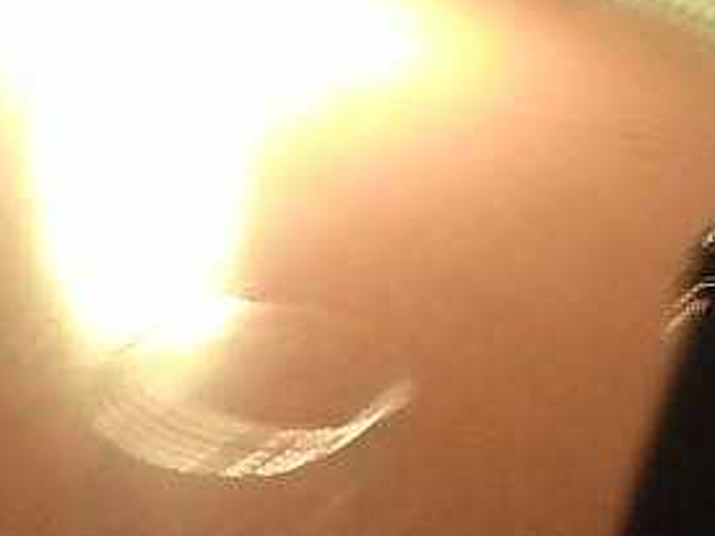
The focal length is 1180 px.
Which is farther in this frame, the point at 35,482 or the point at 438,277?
the point at 438,277

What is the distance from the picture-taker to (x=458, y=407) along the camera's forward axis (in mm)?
688

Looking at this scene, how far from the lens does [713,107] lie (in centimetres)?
136.2

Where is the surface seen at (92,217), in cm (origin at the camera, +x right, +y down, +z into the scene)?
(-19.2, -3.6, 86.3)

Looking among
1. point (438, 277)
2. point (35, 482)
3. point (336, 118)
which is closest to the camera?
point (35, 482)

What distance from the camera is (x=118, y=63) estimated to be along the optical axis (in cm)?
119.1

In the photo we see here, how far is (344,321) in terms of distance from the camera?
30.32 inches

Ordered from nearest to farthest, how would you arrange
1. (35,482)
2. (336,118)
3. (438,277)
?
(35,482) → (438,277) → (336,118)

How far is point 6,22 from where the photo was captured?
126.5cm

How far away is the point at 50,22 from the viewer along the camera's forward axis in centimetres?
128.8

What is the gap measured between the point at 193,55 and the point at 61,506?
2.522ft

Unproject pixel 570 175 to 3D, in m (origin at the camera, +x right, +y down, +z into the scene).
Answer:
(0.195, -0.084, 1.089)

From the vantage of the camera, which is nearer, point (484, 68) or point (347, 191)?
point (347, 191)

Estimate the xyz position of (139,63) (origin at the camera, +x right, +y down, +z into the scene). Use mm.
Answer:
(-217, -202, 1199)

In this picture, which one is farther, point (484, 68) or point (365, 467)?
point (484, 68)

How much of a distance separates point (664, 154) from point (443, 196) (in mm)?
296

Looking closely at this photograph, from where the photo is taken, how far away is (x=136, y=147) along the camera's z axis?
0.999m

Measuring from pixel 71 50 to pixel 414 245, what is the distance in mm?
498

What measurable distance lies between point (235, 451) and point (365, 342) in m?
0.155

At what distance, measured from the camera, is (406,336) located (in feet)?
2.502

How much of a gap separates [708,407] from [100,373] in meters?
0.370

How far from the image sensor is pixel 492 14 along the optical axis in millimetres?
1611

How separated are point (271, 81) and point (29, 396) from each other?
0.637 metres
